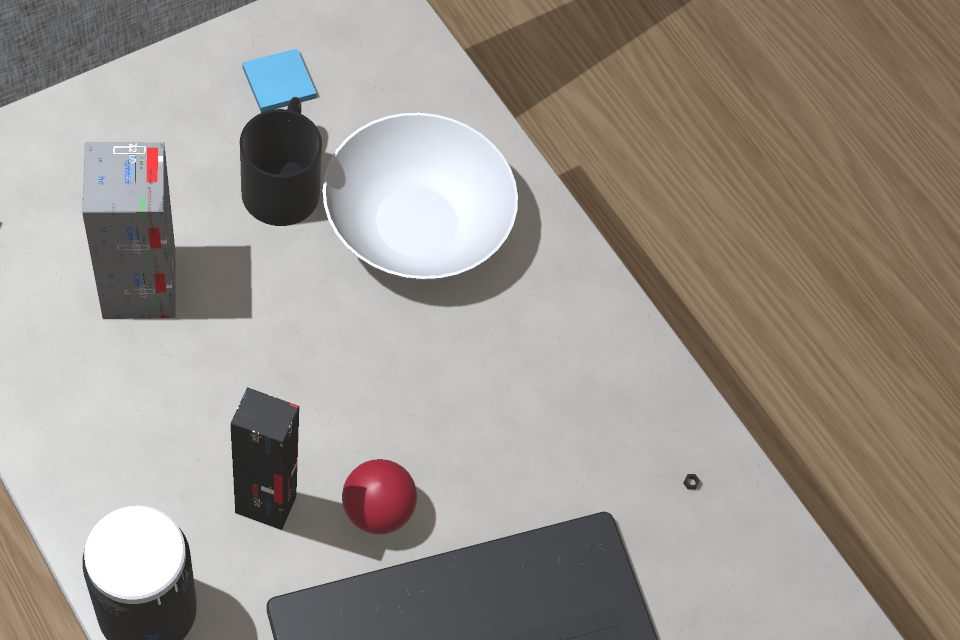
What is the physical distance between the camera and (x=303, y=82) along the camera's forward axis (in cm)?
170.1

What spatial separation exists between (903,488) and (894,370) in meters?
0.194

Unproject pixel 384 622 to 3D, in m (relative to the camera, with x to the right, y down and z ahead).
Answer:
(-0.083, 0.263, 1.440)

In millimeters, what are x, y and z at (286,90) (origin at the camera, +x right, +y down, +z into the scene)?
(-198, -235, 1694)

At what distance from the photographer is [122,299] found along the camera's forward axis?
1529 mm

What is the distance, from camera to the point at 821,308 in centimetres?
256.5

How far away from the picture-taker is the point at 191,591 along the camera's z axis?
1366 mm

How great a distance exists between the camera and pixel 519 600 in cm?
146.3

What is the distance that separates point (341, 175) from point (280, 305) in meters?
0.143

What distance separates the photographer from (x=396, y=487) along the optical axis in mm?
1444

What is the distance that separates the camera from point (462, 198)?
165.9 cm

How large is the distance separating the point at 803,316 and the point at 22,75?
128.1 cm

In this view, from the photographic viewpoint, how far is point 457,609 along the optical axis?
1.453 m

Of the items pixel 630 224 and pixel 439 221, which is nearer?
pixel 439 221

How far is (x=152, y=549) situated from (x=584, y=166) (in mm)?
1464

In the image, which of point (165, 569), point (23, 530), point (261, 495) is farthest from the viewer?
point (23, 530)

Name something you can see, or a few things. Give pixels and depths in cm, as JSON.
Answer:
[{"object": "box", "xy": [265, 457], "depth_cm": 134.9}, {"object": "mug", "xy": [281, 154], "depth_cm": 165.1}]

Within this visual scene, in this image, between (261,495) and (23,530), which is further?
(23,530)
